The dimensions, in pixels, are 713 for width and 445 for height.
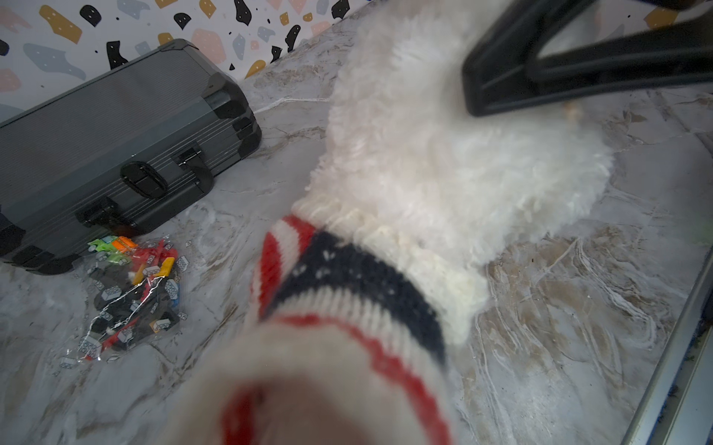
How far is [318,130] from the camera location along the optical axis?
1.372 feet

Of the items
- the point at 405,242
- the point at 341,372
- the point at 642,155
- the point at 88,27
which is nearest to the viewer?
the point at 341,372

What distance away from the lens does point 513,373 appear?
0.24 metres

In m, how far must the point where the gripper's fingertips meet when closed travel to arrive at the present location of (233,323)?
0.23

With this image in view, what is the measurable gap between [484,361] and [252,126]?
40.5cm

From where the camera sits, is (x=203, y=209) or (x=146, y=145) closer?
(x=146, y=145)

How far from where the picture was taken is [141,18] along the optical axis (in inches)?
15.76

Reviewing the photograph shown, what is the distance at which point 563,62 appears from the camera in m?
0.07

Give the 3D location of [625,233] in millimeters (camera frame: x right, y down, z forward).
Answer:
(313, -1, 286)

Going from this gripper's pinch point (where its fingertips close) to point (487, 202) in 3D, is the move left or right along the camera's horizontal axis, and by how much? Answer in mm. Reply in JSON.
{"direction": "right", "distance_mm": 53}

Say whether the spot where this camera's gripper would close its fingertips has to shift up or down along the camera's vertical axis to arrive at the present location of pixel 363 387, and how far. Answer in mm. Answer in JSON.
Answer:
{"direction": "up", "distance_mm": 19}

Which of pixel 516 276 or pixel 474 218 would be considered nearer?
pixel 474 218

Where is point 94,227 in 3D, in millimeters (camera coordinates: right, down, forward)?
(-319, -9, 311)

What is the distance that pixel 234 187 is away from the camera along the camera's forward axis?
0.38 metres

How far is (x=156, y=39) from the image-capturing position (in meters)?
0.42

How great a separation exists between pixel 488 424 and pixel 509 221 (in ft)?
0.68

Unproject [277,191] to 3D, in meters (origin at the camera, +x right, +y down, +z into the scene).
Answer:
(-0.109, -0.059, 0.366)

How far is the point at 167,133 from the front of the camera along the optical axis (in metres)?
0.31

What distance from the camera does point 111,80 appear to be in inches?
14.54

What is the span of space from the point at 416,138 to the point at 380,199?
26 millimetres

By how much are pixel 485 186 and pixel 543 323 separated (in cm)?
23.6

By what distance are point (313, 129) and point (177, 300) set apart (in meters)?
0.30

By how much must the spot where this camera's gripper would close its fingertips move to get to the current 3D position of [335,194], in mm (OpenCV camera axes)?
(-5, -64, -2)

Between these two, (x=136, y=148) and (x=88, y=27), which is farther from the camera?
(x=88, y=27)

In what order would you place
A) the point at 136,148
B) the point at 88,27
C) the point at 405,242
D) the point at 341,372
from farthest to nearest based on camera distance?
1. the point at 88,27
2. the point at 136,148
3. the point at 405,242
4. the point at 341,372

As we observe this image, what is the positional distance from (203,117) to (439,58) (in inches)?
13.15

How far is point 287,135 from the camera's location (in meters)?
0.42
